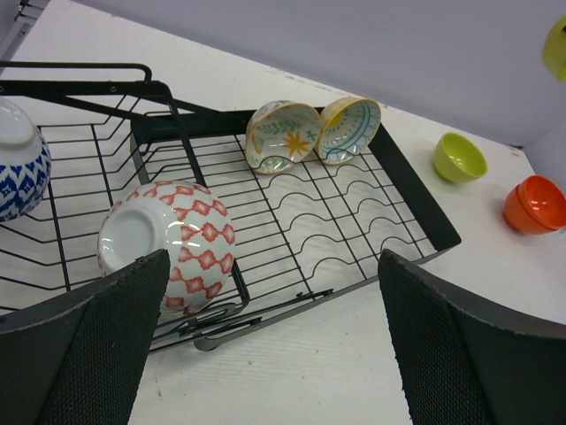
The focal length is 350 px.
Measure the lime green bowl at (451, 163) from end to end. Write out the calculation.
Actual size ≈ 11.0 cm
Endpoints: (436, 146), (481, 176)
Apparent size = √((481 - 436)² + (176 - 146)²) = 54 px
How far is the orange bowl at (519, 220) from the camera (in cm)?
64.8
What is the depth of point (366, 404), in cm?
40.8
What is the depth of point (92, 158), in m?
0.43
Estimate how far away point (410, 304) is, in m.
0.10
